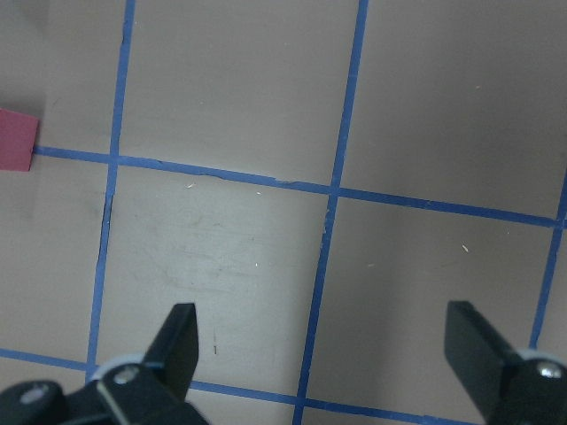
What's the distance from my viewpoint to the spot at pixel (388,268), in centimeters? 44.6 cm
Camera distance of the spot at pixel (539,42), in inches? 16.6 in
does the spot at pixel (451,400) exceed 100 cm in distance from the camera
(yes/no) no
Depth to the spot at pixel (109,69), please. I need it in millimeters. 437 mm
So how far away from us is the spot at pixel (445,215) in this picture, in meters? 0.439 m
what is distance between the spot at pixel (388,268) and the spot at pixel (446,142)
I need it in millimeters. 146 mm
